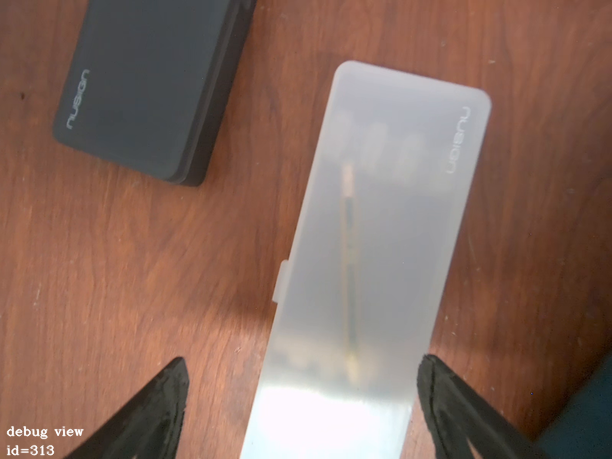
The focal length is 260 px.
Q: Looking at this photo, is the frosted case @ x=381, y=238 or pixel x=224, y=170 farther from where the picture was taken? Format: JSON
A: {"estimate": "pixel x=224, y=170"}
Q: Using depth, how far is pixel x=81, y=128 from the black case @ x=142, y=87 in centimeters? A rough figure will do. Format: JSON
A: {"estimate_cm": 3}
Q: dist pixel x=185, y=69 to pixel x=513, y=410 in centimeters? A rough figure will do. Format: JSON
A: {"estimate_cm": 23}
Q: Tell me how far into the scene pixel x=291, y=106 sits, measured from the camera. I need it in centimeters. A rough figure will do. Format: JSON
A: {"estimate_cm": 14}
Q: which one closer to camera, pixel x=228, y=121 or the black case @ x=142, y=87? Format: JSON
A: {"estimate": "black case @ x=142, y=87"}
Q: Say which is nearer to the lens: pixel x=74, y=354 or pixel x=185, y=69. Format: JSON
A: {"estimate": "pixel x=185, y=69"}
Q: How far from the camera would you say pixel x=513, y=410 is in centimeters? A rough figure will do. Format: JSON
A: {"estimate_cm": 13}
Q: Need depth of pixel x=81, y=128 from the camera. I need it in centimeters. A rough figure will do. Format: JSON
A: {"estimate_cm": 12}
